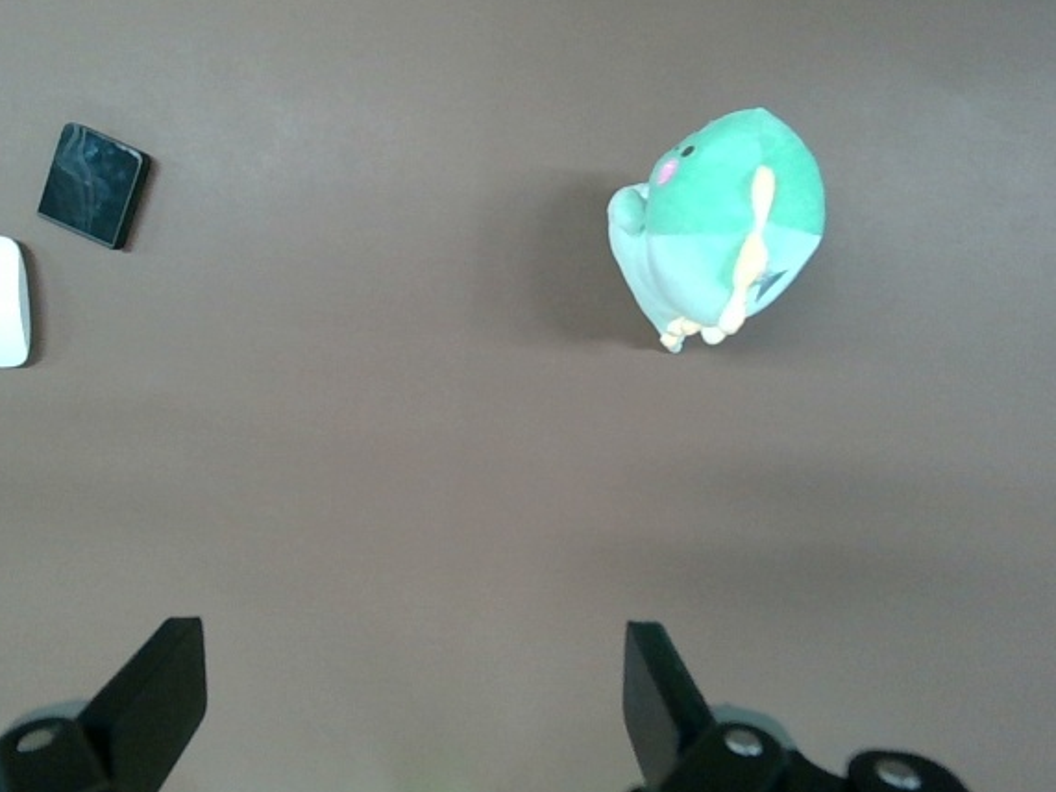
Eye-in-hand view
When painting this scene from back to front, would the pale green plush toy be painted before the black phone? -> no
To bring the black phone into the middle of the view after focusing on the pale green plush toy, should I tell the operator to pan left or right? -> left
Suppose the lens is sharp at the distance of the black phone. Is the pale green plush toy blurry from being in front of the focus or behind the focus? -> in front of the focus
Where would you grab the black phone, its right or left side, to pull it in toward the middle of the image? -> right
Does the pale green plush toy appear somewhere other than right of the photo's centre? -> no
